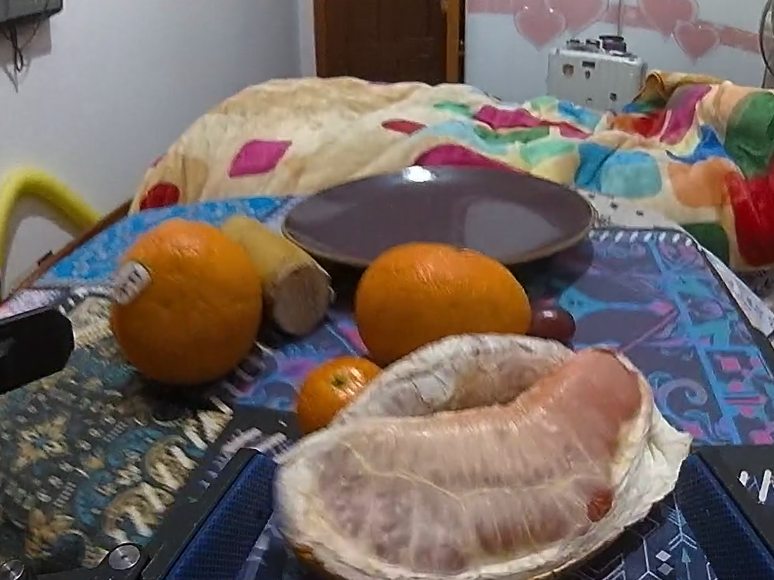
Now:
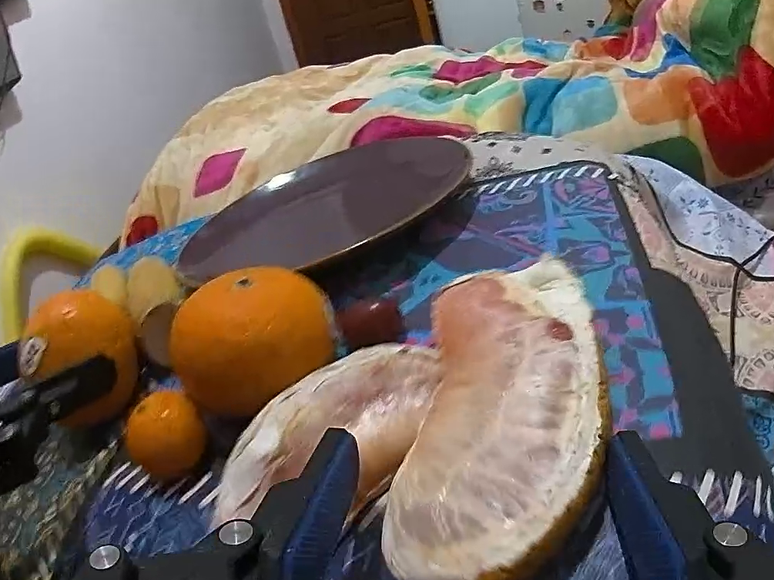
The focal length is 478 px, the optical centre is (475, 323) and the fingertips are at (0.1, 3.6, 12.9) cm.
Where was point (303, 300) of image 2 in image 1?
[510, 282]
